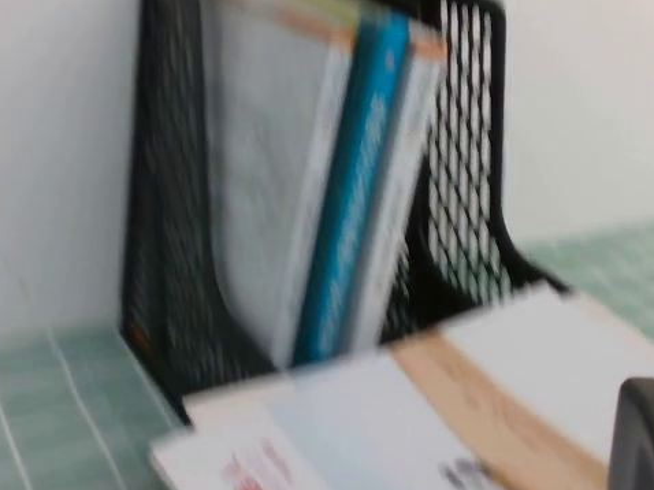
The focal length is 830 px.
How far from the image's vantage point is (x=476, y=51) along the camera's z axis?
643mm

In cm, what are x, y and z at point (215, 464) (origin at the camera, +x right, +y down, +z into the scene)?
(-4.9, 9.8, 37.6)

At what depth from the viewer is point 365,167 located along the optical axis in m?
0.440

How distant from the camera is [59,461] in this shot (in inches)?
21.29

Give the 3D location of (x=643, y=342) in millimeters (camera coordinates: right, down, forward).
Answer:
(202, 63, 527)

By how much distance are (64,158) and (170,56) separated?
134 mm

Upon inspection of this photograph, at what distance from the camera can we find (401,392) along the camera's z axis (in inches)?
17.50

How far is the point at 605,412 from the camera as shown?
464 millimetres

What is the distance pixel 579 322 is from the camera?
1.752 feet

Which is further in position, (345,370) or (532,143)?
(532,143)

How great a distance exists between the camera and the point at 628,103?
0.905 m

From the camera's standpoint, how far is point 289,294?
0.467 m

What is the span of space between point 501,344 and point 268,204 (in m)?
0.164

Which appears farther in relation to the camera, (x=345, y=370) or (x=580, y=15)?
(x=580, y=15)

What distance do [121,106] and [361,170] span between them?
0.806ft

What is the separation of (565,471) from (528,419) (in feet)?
0.116

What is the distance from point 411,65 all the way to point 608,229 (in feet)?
2.130

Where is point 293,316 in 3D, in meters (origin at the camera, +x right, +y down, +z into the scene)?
(-0.019, 0.041, 0.477)

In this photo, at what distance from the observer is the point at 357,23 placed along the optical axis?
412mm

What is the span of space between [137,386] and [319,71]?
0.314m
